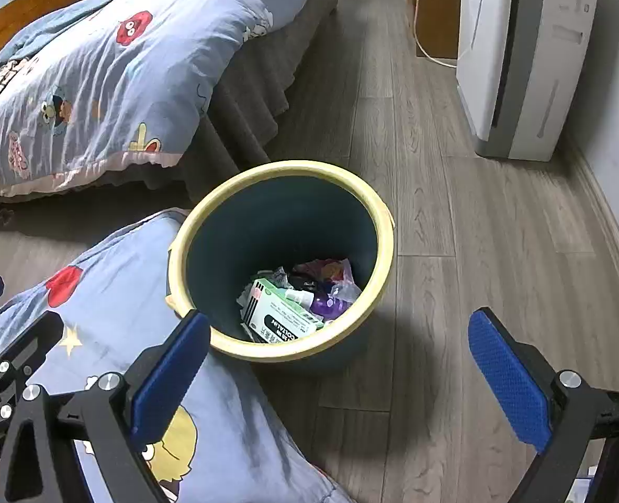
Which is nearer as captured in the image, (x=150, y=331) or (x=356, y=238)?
(x=150, y=331)

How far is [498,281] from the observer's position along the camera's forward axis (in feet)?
1.782

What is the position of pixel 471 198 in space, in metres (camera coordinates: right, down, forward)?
(0.368, -0.118, 0.662)

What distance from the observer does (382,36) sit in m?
1.277

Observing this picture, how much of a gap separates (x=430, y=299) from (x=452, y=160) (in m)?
0.391

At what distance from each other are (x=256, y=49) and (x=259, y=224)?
0.391 m

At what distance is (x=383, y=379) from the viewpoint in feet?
1.623

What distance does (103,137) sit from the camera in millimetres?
478

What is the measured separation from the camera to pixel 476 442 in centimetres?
39.9

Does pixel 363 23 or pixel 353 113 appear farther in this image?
pixel 363 23

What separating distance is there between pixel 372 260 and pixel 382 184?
35.8 cm

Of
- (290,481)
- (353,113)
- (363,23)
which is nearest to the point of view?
(290,481)

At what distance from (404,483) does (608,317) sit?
0.511 m

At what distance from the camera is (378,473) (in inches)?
16.09

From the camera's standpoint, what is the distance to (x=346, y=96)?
97.6 centimetres

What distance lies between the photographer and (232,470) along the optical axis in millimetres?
251

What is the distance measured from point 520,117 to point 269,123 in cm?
59.4

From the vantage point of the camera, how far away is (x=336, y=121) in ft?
2.952

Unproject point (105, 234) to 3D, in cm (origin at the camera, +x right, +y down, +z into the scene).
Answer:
(-59.9, -3.6, 80.8)

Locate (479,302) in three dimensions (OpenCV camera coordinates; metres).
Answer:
(0.309, 0.099, 0.531)

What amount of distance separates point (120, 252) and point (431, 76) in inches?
44.39

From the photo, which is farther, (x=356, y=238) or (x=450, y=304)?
(x=450, y=304)

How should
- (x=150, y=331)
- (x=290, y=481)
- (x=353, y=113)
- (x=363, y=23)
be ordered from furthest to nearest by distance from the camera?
(x=363, y=23), (x=353, y=113), (x=150, y=331), (x=290, y=481)
